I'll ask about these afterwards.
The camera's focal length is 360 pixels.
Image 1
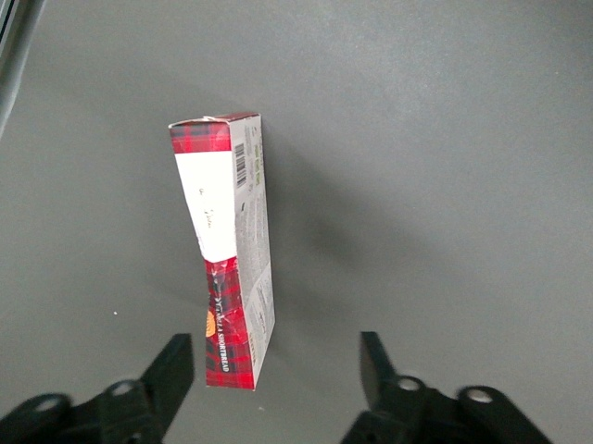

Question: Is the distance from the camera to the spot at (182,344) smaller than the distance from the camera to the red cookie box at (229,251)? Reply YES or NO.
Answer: YES.

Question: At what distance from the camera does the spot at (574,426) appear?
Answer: ~15 inches.

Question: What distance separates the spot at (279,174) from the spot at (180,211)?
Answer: ~4 inches.

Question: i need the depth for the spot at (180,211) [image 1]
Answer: ~14 inches.

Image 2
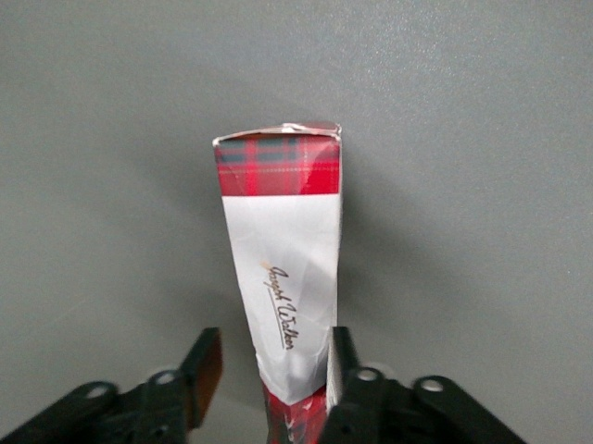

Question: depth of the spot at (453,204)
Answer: ~8 inches.

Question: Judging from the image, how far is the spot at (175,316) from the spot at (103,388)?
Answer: ~6 inches.

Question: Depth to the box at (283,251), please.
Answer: ~5 inches.

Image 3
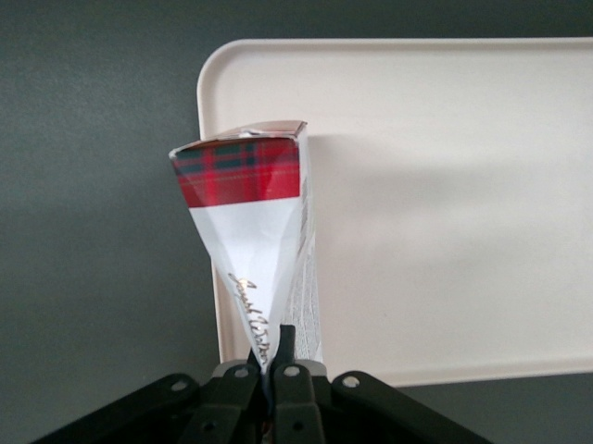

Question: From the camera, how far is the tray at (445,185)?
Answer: ~11 inches.

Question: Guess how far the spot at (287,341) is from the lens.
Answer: ~6 inches.

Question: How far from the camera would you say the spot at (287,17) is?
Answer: ~9 inches.

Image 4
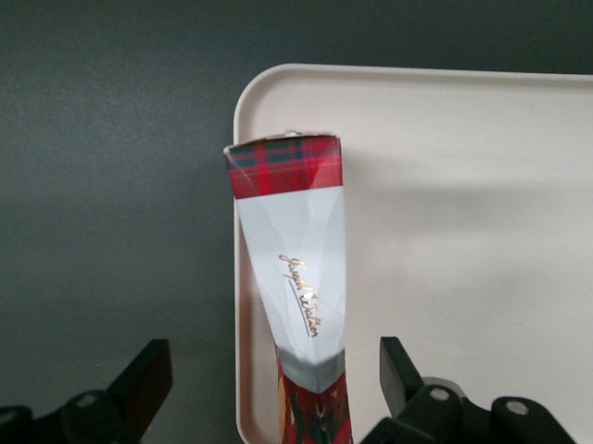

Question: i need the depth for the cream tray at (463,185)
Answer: ~9 inches.

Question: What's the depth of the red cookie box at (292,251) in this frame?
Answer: ~5 inches.

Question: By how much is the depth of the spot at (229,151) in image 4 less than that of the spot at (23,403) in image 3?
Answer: 7 inches.

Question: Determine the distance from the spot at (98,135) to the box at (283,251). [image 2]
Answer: ~7 inches.

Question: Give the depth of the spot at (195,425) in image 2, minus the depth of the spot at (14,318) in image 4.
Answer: -5 inches.

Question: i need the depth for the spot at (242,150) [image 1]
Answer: ~10 inches.

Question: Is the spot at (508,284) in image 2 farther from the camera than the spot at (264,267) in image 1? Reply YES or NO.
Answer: NO.

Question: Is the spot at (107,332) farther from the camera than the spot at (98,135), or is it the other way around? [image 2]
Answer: The spot at (107,332).

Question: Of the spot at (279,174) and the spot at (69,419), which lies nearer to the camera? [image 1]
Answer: The spot at (69,419).

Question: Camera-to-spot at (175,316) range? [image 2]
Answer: ~10 inches.

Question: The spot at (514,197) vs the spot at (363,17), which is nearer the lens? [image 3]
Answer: The spot at (363,17).

